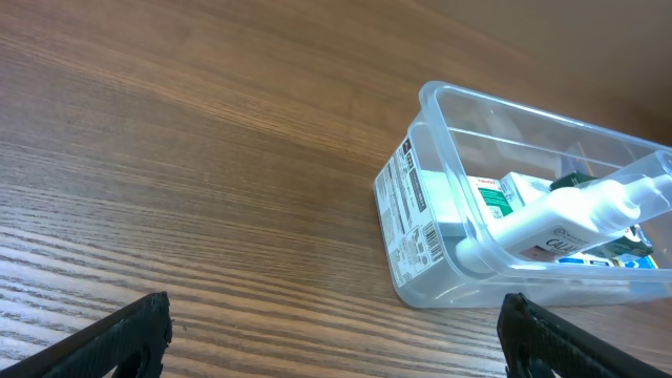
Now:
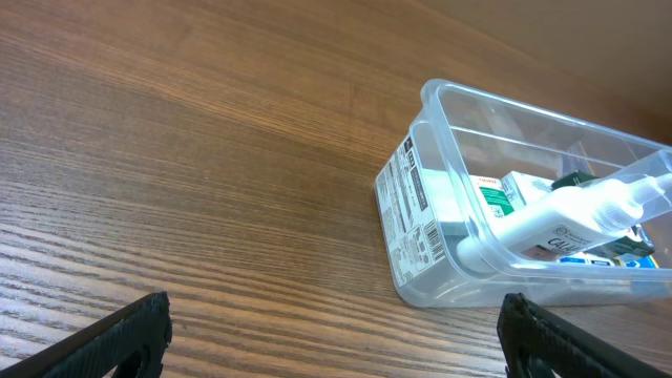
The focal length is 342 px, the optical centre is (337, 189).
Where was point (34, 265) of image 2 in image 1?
[35, 267]
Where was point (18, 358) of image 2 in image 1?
[19, 360]
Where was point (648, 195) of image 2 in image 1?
[645, 196]
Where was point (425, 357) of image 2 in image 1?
[425, 358]
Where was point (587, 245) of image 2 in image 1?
[585, 245]
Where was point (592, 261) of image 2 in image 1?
[591, 262]
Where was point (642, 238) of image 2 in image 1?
[640, 239]
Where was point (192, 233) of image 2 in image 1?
[192, 235]
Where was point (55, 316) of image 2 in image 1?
[56, 318]
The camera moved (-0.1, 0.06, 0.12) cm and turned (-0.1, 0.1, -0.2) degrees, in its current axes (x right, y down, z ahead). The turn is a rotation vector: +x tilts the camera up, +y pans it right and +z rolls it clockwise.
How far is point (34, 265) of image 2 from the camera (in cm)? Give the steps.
In image 1: (35, 267)
Lens distortion: small
Without the rotation = (35, 267) rotated by (0.1, -0.1, 0.2) degrees = (34, 265)
Parallax in x = 34 − 34 = 0 px, too small to triangulate
Estimated depth ≈ 16.8 cm
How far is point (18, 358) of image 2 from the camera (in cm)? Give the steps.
In image 1: (19, 360)
Lens distortion: small
Without the rotation = (19, 360) rotated by (0.1, -0.1, 0.2) degrees = (18, 358)
Parallax in x = 18 − 18 = 0 px, too small to triangulate
Estimated depth ≈ 14.8 cm
